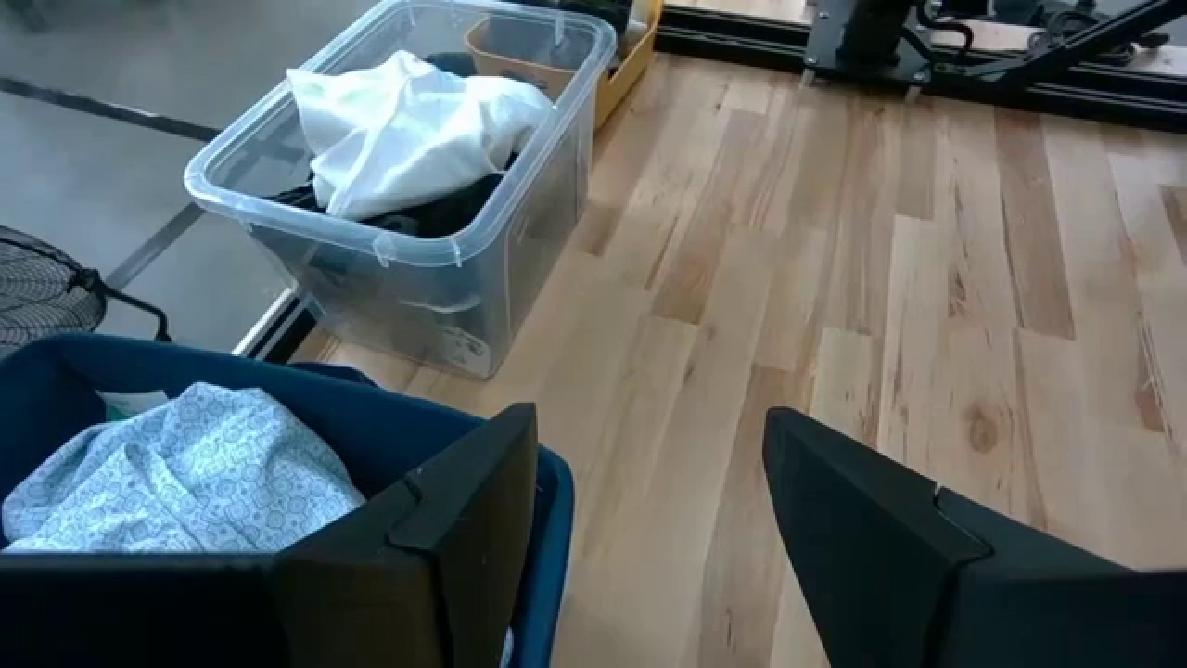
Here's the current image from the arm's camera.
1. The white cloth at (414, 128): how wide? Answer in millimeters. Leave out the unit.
147
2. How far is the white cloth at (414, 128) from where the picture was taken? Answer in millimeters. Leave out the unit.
359
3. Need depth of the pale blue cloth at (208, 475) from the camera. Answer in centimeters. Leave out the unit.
24.5
